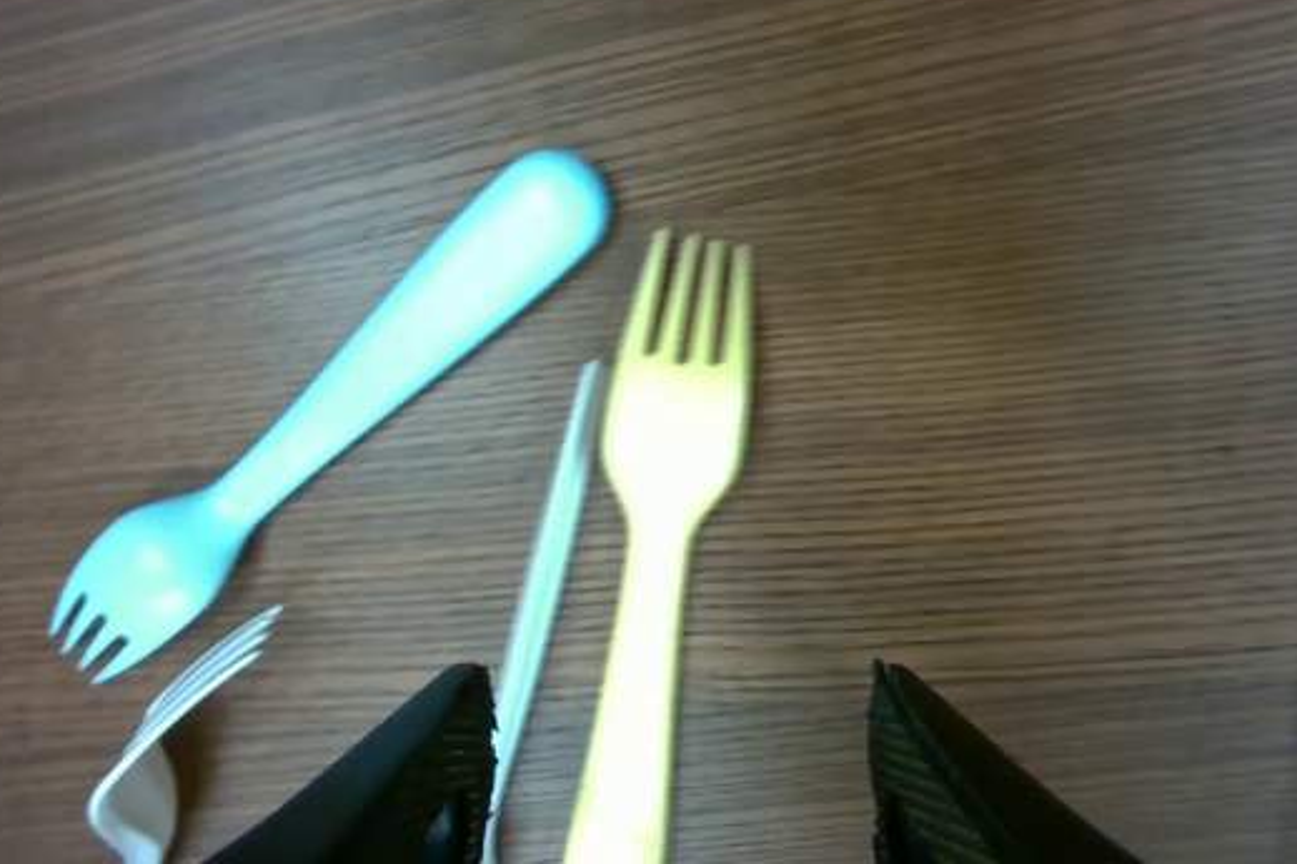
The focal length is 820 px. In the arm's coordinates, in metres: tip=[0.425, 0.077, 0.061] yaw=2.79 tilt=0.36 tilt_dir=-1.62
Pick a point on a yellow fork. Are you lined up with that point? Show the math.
Yellow fork: pixel (679, 379)
Going straight down, the gripper lands at: (721, 542)
Offset right in the picture ≈ -0.007 m
Offset up in the picture ≈ 0.034 m
Picture right, in the arm's axes = (cos(yaw), sin(yaw)) = (cos(2.79), sin(2.79)) = (-0.939, 0.344)
Picture up, in the arm's axes = (-sin(yaw), cos(yaw)) = (-0.344, -0.939)
Move = offset right · picture right + offset up · picture up = -0.007 · (-0.939, 0.344) + 0.034 · (-0.344, -0.939) = (-0.005, -0.034) m
Target = tip + move = (0.425, 0.077) + (-0.005, -0.034) = (0.420, 0.043) m
Distance to move = √((-0.005)² + (-0.034)²) = 0.034 m
Lined up (within 0.02 m)? 0.034 ≥ 0.02, so no
